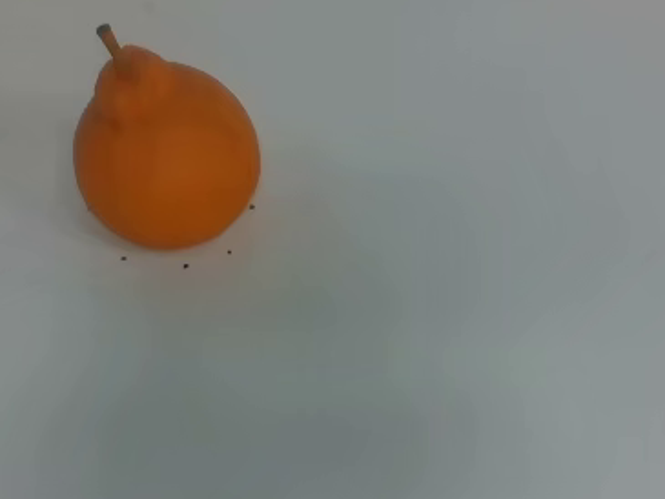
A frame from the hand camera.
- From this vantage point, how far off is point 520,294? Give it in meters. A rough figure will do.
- 0.49 meters.
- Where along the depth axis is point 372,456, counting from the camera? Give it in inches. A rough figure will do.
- 17 inches.
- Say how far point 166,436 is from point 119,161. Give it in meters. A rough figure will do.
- 0.12 meters.
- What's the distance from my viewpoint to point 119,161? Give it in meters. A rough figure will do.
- 0.46 meters.
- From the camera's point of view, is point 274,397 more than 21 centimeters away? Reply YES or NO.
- YES.
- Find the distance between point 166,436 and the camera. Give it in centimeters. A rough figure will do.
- 43 centimeters.
